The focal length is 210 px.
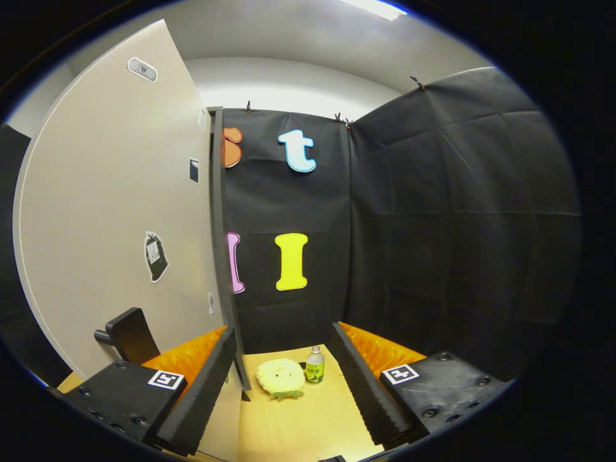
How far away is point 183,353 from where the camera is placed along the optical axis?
8.4 cm

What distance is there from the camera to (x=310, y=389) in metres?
0.50

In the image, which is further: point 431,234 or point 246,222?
point 246,222

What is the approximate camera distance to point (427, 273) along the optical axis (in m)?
0.72

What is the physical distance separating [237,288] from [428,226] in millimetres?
852

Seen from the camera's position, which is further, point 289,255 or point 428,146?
point 289,255

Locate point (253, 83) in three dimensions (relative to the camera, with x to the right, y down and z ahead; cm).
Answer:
(-27.8, -101.5, 91.6)

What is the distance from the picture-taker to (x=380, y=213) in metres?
0.96

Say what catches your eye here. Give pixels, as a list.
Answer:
- dark cloth wall (462, 212)
- ceiling lamp (375, 8)
- wooden floor (301, 417)
- pale cabinet door (116, 212)

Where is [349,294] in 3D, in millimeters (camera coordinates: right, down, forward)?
(234, 396, 1092)

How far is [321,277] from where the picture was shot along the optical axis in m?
1.03

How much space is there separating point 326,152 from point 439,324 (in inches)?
42.08

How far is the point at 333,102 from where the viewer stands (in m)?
1.12

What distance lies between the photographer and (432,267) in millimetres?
700

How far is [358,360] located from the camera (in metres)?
0.09

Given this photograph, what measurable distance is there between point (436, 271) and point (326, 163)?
2.585 feet

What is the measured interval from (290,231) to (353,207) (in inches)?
15.17
